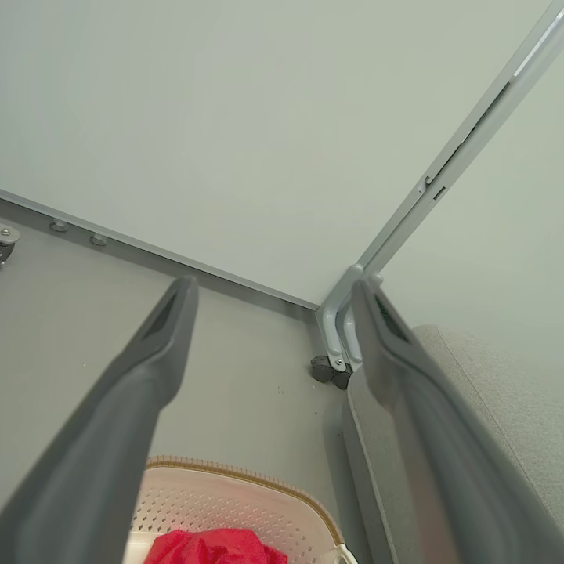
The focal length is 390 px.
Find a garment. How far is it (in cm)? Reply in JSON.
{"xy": [222, 545], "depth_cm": 45.4}
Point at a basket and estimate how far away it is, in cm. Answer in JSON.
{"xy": [198, 496], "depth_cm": 48.0}
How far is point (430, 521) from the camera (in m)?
0.060
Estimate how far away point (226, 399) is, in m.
0.746
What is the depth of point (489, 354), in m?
0.625
